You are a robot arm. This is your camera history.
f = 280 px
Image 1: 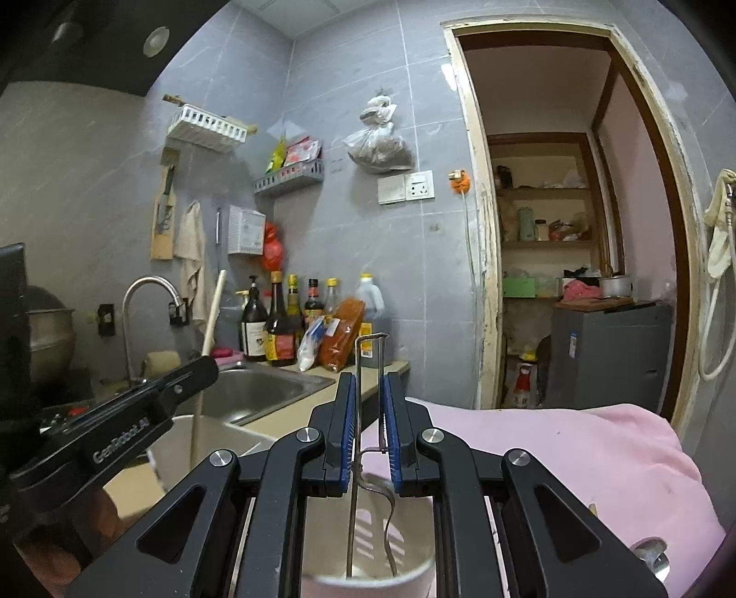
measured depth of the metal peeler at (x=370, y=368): 0.739 meters
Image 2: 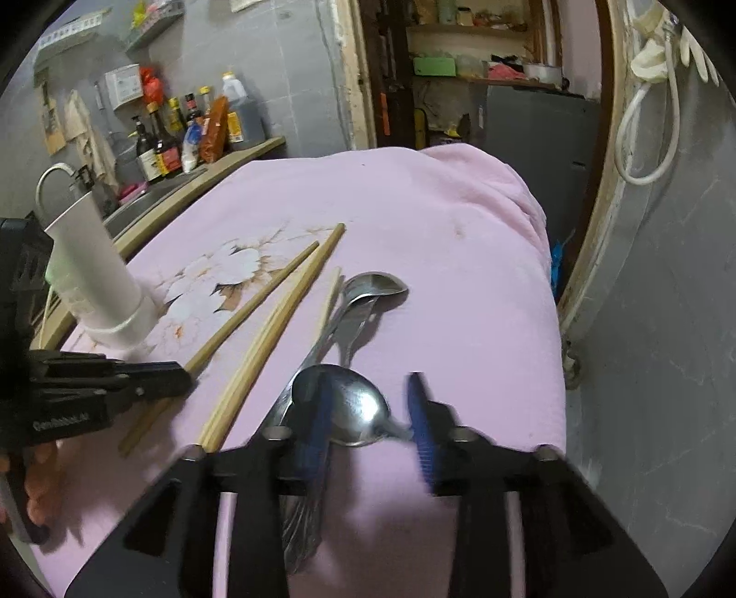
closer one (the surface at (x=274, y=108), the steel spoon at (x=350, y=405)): the steel spoon at (x=350, y=405)
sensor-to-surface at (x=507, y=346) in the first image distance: 1.774 meters
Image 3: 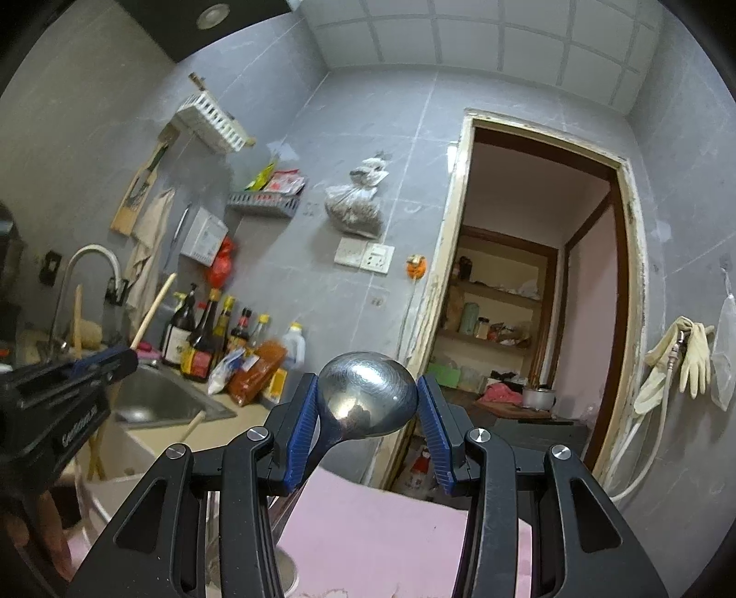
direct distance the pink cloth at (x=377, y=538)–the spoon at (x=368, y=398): 0.310 meters
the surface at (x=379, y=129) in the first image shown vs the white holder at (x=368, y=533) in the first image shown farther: the surface at (x=379, y=129) in the first image shown
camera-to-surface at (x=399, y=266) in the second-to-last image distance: 0.202 meters
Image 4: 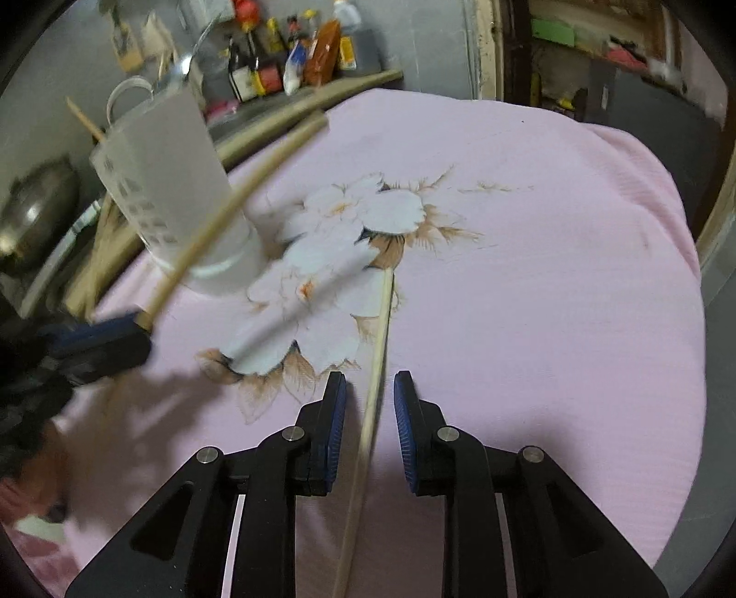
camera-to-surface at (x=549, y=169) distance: 0.183 meters
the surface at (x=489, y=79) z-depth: 0.450 meters
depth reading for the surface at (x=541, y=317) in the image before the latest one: 1.761 meters
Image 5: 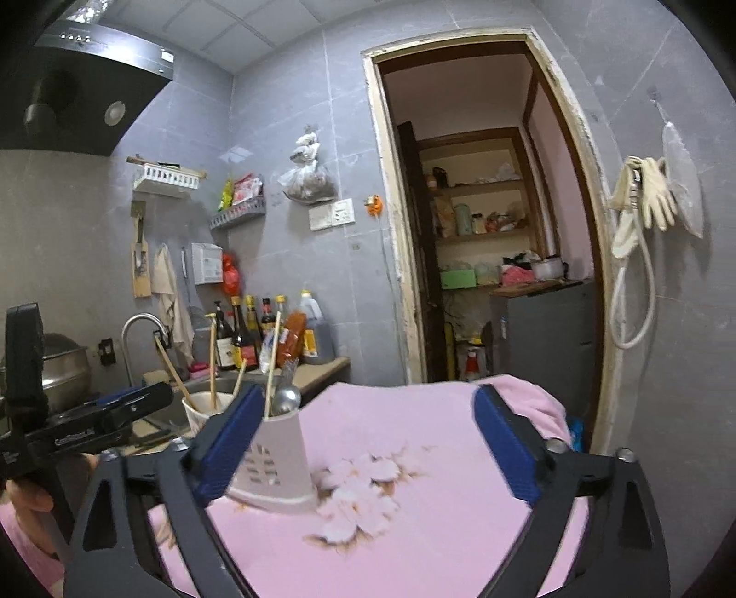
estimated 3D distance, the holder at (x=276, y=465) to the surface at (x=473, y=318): 2.015 meters
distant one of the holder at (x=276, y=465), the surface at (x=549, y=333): the surface at (x=549, y=333)
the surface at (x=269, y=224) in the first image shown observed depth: 0.930 meters
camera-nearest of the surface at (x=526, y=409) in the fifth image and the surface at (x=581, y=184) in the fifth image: the surface at (x=526, y=409) in the fifth image
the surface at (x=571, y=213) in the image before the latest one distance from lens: 0.153 meters
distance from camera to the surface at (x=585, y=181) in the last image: 0.676 meters
